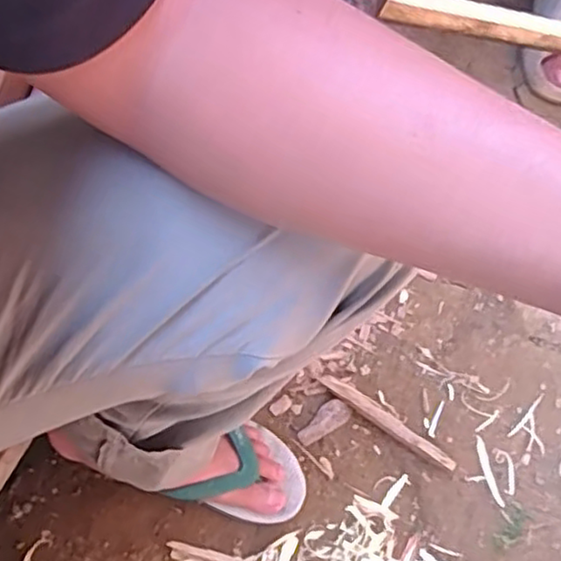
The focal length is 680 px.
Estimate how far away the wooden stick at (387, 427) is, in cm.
76.4
